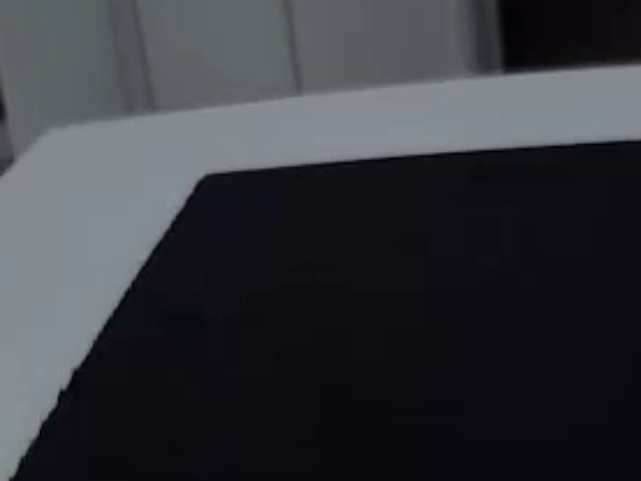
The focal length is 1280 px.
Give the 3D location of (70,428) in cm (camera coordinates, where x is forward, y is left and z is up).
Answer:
(58.9, 12.1, -8.7)

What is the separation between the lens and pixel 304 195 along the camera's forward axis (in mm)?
843

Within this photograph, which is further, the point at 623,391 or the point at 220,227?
the point at 220,227

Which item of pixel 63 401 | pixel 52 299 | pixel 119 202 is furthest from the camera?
pixel 119 202

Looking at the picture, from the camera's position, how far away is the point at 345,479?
510 mm

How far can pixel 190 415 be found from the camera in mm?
583

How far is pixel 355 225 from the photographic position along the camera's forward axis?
775mm

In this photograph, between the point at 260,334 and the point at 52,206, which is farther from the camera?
the point at 52,206

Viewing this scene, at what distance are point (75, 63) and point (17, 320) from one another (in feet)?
9.855

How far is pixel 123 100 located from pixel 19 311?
3145 mm

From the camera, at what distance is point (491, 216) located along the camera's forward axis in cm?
75.5

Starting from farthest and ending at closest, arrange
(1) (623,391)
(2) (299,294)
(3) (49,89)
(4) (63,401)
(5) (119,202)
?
(3) (49,89) > (5) (119,202) > (2) (299,294) > (4) (63,401) > (1) (623,391)

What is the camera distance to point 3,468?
0.583 metres

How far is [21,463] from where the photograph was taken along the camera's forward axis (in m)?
0.569

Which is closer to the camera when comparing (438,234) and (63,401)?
(63,401)

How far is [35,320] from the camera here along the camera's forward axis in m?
0.748

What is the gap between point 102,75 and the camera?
3.752 m

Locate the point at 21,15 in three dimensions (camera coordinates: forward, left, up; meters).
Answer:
(3.460, 0.874, 0.652)

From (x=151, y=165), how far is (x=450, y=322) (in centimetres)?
44.2

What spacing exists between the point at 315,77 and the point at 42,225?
2878 mm

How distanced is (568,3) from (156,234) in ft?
3.105

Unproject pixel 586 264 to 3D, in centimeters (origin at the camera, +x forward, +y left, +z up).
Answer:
(67.3, -14.2, -1.3)

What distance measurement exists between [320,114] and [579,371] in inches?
21.37
